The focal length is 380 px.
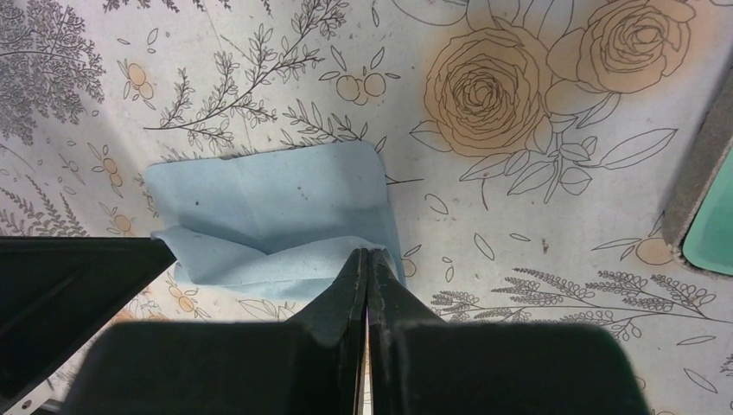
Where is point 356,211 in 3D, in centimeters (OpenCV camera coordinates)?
(-0.6, 0.0, 15.8)

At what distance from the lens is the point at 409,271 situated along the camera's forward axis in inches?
6.35

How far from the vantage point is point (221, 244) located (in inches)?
7.50

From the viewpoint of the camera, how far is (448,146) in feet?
0.437

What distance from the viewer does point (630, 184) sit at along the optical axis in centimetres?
11.8

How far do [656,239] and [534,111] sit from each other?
5.9 cm

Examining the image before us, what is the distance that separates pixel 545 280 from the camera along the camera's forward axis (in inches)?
5.56

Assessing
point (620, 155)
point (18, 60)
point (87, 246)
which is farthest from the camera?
point (18, 60)

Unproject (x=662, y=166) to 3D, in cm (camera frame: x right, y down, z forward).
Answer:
(8.9, -1.4, 11.3)

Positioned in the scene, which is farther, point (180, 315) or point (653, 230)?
point (180, 315)

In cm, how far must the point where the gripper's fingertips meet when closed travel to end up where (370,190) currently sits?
2.7

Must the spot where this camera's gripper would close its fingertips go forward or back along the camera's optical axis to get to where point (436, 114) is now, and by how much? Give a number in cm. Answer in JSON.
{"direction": "back", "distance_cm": 1.9}

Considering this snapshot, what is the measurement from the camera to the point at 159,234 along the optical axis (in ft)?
0.610

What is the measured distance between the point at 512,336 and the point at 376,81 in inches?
4.54

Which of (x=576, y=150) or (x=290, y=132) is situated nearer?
(x=576, y=150)

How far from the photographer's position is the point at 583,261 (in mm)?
133

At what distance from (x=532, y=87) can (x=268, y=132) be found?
10.2 cm

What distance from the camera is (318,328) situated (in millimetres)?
75

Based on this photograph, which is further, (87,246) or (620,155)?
(87,246)

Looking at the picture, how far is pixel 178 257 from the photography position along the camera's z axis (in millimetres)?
189

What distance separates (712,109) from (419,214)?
3.65 inches

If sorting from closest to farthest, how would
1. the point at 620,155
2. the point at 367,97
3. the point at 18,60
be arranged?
the point at 620,155
the point at 367,97
the point at 18,60

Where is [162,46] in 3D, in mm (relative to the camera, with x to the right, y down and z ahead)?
(-89, -71, 158)

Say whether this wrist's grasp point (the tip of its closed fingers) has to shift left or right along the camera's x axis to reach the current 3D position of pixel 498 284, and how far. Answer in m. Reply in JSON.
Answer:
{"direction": "right", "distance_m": 0.052}

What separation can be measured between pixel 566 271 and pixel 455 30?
0.093 m

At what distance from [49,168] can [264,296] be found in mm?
158

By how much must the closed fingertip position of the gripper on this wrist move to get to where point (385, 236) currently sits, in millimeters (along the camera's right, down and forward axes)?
(7, -8, 9)
